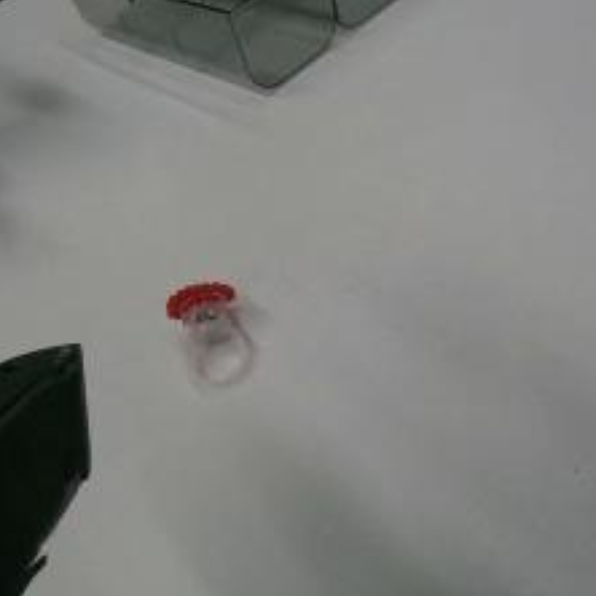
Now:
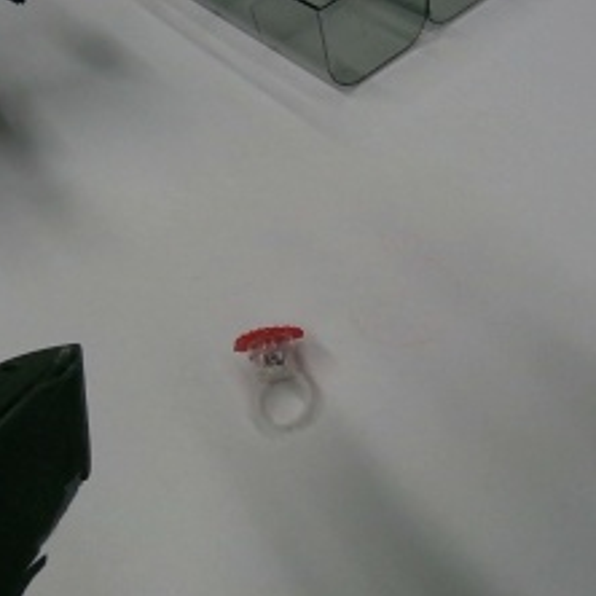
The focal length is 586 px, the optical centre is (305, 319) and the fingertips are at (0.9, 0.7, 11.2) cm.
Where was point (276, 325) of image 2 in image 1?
[205, 282]
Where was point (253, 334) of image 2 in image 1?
[183, 293]
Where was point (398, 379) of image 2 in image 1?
[333, 323]
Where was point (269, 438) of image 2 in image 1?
[208, 397]
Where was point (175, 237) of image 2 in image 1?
[113, 236]
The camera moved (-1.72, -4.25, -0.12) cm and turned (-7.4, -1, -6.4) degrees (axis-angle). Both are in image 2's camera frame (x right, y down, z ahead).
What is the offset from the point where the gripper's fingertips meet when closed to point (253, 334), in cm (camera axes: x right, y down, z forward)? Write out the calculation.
Same point in image 1: (183, 293)
Lens distortion: small
Corrected for the turn = (183, 293) rotated by (7.4, 1, 6.4) degrees = (200, 204)
Shift in y = 204 − 334 = -130 px
Pixels from centre = 204 − 319 = -115 px
Depth = (focal length × move down − pixels from centre × move ahead) / shift = (586 × (-4.25) − (-115) × (-0.12)) / (-130) = (-2490.5 − 13.8) / (-130) = -2504.3 / (-130) = 19.3 cm
Right of the camera = (x − centre x) × depth / focal length = (253 − 305) × 19.3 / 586 = -1.7 cm
Down from the camera = (y − centre y) × depth / focal length = (334 − 319) × 19.3 / 586 = 0.5 cm
Offset = (right, down, depth) − fingertips = (-1.7, 0.5, 19.3) − (0.9, 0.7, 11.2) = (-2.6, -0.2, 8.1) cm
Between the fingers? no
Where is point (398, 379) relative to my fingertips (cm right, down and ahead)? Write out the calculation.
Same point in image 1: (333, 323)
Lens distortion: small
Corrected for the turn = (333, 323) rotated by (7.4, 1, 6.4) degrees = (347, 251)
Shift in y = 251 − 379 = -128 px
Pixels from centre = 251 − 319 = -68 px
Depth = (focal length × move down − pixels from centre × move ahead) / shift = (586 × (-4.25) − (-68) × (-0.12)) / (-128) = (-2490.5 − 8.16) / (-128) = -2498.66 / (-128) = 19.5 cm
Right of the camera = (x − centre x) × depth / focal length = (398 − 305) × 19.5 / 586 = 3.1 cm
Down from the camera = (y − centre y) × depth / focal length = (379 − 319) × 19.5 / 586 = 2.0 cm
Offset = (right, down, depth) − fingertips = (3.1, 2.0, 19.5) − (0.9, 0.7, 11.2) = (2.2, 1.3, 8.3) cm
Between the fingers? no
